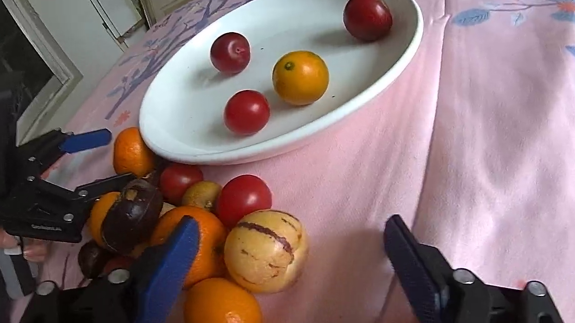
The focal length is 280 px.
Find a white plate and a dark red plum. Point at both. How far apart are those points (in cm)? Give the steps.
White plate: pixel (304, 25), depth ≈ 28.0 cm
Dark red plum: pixel (230, 53), depth ≈ 23.9 cm
Difference across the image ≈ 8.2 cm
Depth difference = 28.0 - 23.9 = 4.1 cm
Distance = sqrt(difference across the image^2 + depth difference^2) = sqrt(8.2^2 + 4.1^2) = 9.2 cm
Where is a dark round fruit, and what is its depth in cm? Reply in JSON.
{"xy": [133, 215], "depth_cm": 11.0}
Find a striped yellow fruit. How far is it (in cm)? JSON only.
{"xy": [266, 250], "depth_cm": 10.5}
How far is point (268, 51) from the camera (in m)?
0.272
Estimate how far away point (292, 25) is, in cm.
29.0
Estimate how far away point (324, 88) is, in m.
0.188
